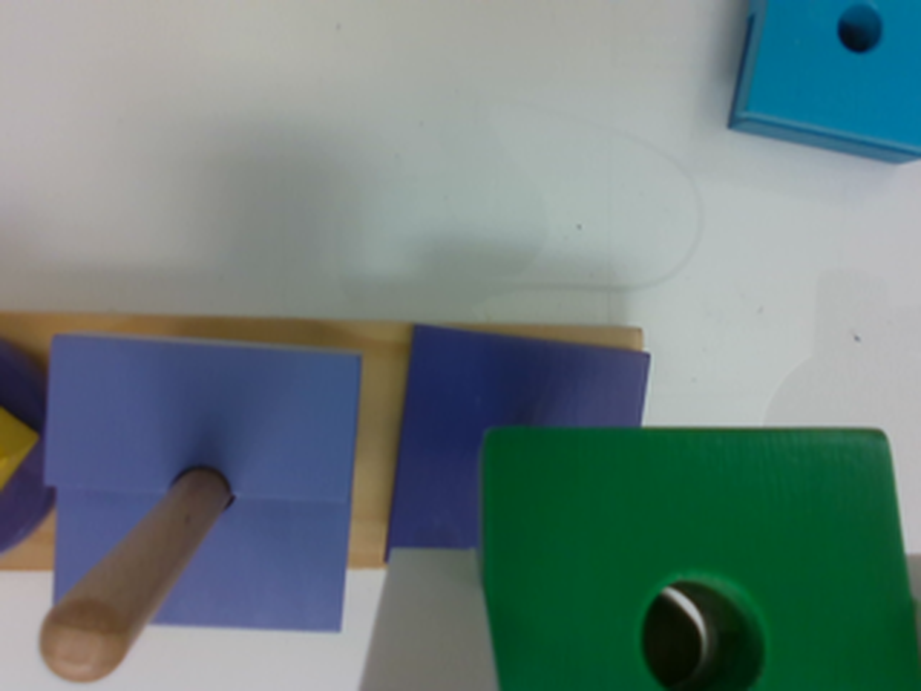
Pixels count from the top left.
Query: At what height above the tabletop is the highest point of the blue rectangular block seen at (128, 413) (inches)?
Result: 3.6 inches.
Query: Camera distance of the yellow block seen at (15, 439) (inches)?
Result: 10.3 inches.
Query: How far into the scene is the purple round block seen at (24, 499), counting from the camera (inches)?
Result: 10.8 inches.
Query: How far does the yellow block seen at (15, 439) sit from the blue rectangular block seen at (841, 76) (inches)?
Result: 11.5 inches.
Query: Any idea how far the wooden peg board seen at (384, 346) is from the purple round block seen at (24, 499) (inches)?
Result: 4.8 inches.
